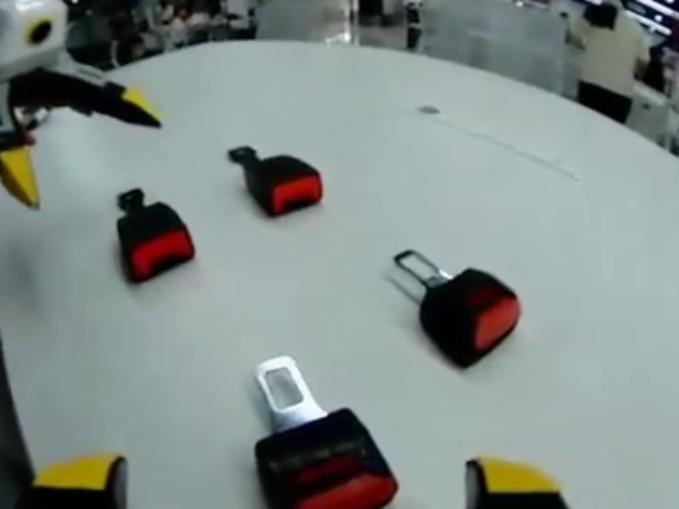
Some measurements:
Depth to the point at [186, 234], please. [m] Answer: approximately 0.248 m
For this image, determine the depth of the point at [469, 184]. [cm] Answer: approximately 35.5 cm
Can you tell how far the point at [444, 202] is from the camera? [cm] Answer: approximately 32.5 cm
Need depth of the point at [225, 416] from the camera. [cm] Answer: approximately 16.3 cm
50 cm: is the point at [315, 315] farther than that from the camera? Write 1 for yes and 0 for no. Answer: 0
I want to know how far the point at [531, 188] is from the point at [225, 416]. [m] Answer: approximately 0.365 m
